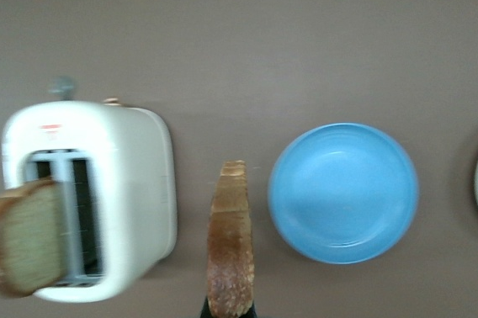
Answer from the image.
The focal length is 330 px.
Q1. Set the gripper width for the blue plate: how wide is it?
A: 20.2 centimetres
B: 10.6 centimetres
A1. A

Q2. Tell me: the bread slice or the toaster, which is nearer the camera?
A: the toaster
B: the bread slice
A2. B

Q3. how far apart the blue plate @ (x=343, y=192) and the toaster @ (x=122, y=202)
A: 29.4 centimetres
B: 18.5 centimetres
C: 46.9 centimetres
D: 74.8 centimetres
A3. A

